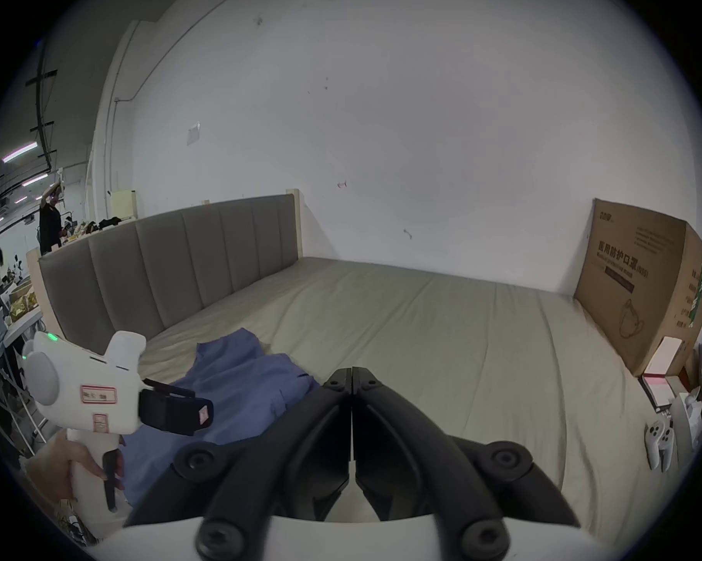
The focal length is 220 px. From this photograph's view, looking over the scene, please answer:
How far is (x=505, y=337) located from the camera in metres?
0.503

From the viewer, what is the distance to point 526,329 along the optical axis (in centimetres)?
52.4

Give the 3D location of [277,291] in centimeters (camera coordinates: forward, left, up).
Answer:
(78.5, 27.4, -4.2)

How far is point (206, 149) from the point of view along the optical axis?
1247mm

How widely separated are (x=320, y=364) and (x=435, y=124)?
995mm

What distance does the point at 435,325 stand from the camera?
1.897 ft

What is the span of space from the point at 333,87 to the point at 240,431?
1.330 metres

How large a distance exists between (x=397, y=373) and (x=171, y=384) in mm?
498

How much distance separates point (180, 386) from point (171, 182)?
87.71 inches

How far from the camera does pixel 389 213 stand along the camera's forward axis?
0.974 meters

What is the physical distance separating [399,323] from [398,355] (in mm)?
136

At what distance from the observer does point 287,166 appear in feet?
3.512

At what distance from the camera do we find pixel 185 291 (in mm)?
590

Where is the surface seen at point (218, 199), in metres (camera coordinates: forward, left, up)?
(1.363, 0.983, 0.601)

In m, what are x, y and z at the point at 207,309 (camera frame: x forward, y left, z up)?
(0.656, 0.499, -0.099)

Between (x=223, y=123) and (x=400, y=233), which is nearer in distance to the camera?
(x=400, y=233)

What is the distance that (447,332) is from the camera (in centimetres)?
54.6

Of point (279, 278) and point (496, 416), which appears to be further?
point (279, 278)

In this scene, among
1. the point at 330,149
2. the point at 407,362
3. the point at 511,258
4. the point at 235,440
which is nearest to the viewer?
the point at 235,440

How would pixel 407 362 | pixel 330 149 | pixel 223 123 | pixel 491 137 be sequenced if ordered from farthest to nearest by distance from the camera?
pixel 223 123 > pixel 330 149 > pixel 491 137 > pixel 407 362

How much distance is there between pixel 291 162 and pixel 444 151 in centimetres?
77.3

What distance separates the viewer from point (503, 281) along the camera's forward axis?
2.855 ft

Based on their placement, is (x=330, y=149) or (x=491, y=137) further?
(x=330, y=149)
